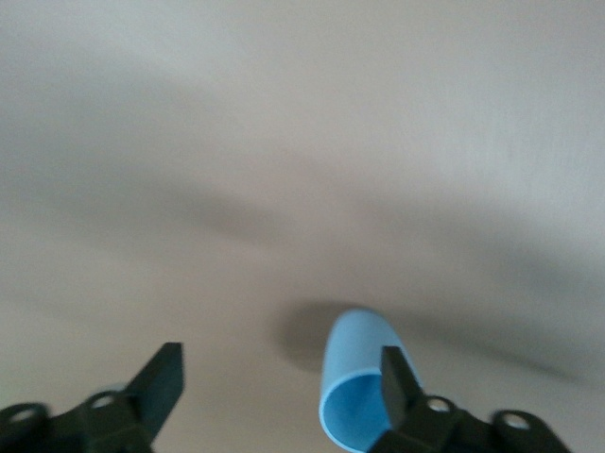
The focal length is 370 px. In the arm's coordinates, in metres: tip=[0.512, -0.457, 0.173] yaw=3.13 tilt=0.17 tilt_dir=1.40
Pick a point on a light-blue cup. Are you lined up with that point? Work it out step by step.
Light-blue cup: at (354, 417)
Where the gripper would land: (299, 250)
Error right in the image ≈ 0.043 m
Error up in the image ≈ -0.113 m
Image right, in the arm's axes = (cos(yaw), sin(yaw)) = (cos(3.13), sin(3.13)) = (-1.000, 0.012)
Image up, in the arm's axes = (-sin(yaw), cos(yaw)) = (-0.012, -1.000)
Move = error right · image right + error up · image up = 0.043 · (-1.000, 0.012) + (-0.113) · (-0.012, -1.000) = (-0.042, 0.114) m
Goal = tip + move = (0.512, -0.457) + (-0.042, 0.114) = (0.470, -0.343) m
Length of the move = √((-0.042)² + 0.114²) = 0.121 m
Lined up (within 0.02 m)? 0.121 ≥ 0.02, so no
